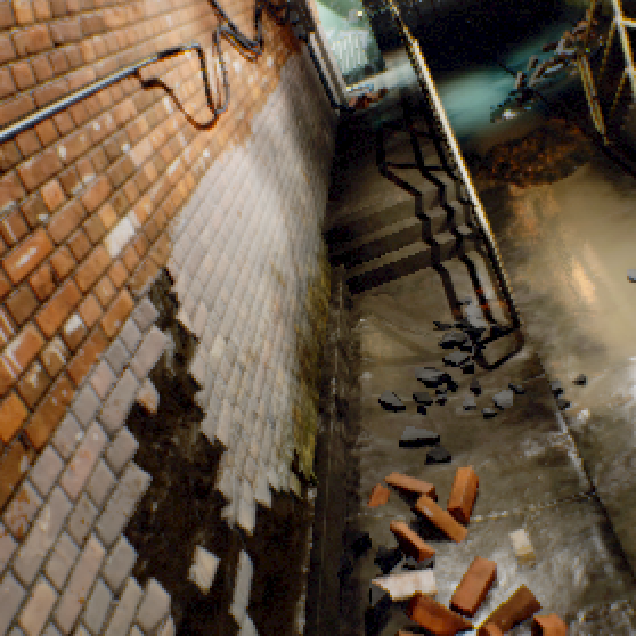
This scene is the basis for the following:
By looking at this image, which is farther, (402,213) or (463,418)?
(402,213)

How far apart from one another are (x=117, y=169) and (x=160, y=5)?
1.58 m

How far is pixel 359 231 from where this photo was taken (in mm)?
6995

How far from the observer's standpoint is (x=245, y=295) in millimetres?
4179

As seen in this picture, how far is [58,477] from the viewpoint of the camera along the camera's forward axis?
2.07 m

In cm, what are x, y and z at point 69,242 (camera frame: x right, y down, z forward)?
(-82, -25, 253)

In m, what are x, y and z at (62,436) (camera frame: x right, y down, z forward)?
(-0.72, 0.34, 2.15)

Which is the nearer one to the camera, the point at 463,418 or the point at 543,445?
the point at 543,445

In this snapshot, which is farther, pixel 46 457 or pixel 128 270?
pixel 128 270

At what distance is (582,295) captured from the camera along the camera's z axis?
235 inches

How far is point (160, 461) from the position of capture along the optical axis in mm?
2627

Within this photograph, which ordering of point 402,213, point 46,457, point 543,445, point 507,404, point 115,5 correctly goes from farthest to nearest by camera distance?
point 402,213
point 507,404
point 543,445
point 115,5
point 46,457

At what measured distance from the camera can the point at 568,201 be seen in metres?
7.73

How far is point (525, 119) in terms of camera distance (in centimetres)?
1105

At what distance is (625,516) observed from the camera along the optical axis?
151 inches

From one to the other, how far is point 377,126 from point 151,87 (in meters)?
6.80

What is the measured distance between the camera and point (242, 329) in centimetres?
394

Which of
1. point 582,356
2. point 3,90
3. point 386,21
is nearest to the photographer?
point 3,90

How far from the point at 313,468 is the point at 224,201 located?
1.66 m

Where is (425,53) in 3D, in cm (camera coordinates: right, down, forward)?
(296, -714, 1955)

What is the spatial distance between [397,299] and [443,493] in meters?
2.44

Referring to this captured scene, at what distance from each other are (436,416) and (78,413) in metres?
3.16

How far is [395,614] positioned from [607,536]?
3.81ft
